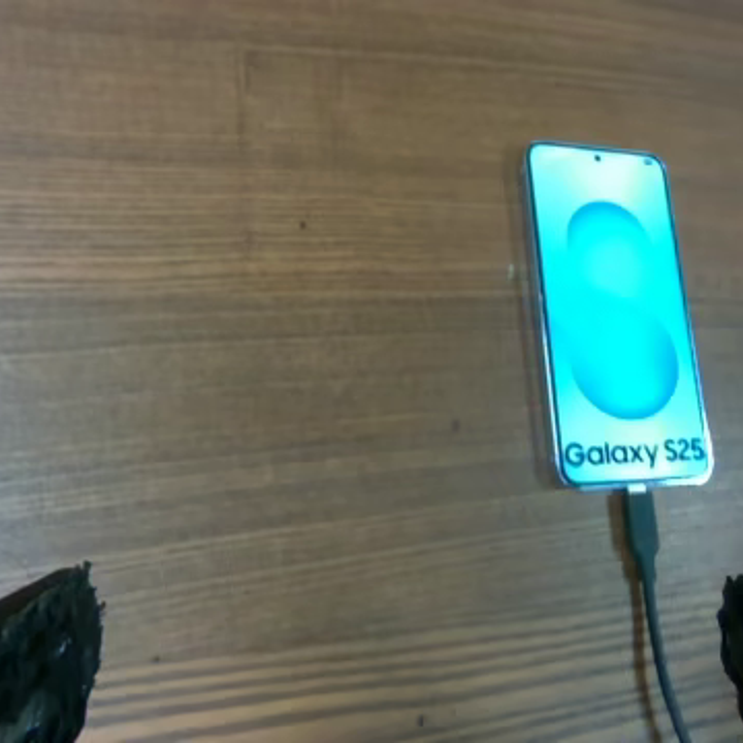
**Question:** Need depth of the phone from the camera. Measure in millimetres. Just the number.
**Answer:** 266

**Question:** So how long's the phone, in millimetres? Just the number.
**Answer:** 146

